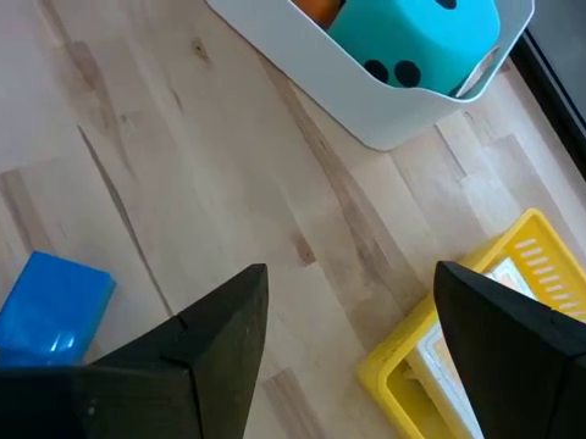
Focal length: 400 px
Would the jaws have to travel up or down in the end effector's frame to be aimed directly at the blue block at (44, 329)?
Go down.

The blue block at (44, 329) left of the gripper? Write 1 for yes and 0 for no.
1

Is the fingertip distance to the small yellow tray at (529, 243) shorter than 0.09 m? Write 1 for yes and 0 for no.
0

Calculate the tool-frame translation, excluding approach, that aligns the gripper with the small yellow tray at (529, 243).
Go 0.122 m right and 0.049 m down.

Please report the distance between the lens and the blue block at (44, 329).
0.156 m from the camera.

